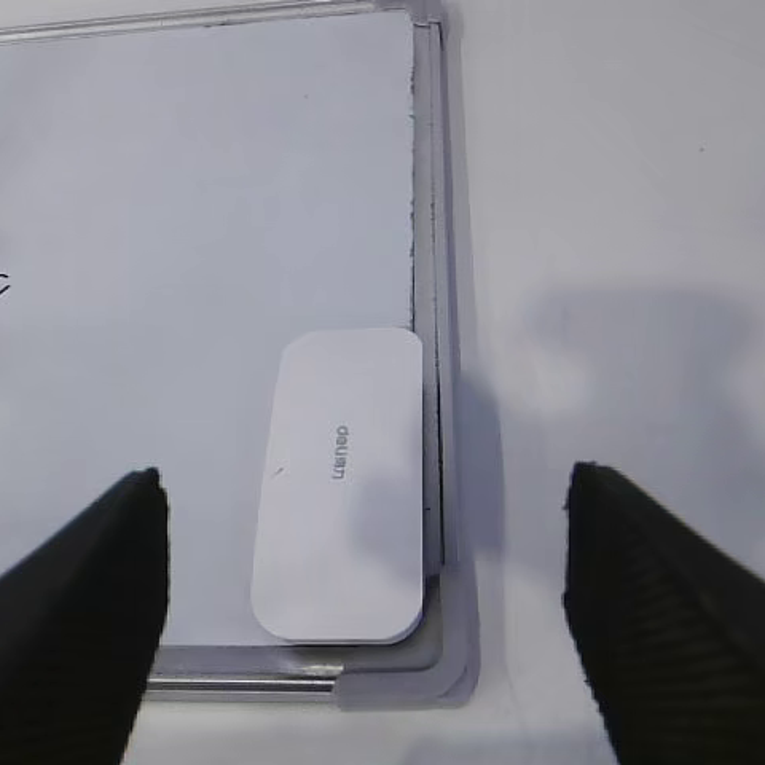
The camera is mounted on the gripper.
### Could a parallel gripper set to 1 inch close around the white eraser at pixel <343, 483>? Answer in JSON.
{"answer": false}

